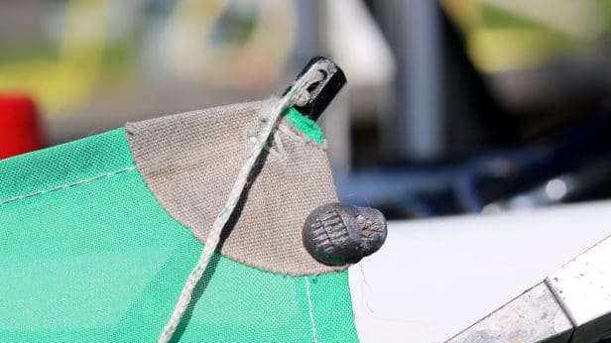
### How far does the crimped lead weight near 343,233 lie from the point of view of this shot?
roughly 26.3 centimeters

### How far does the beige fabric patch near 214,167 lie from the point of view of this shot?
roughly 26.4 centimeters

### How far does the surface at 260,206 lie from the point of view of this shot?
roughly 26.5 centimeters

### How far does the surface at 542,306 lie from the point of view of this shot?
roughly 25.8 centimeters

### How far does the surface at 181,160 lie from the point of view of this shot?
roughly 26.6 centimeters

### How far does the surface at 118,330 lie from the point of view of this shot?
roughly 26.2 centimeters

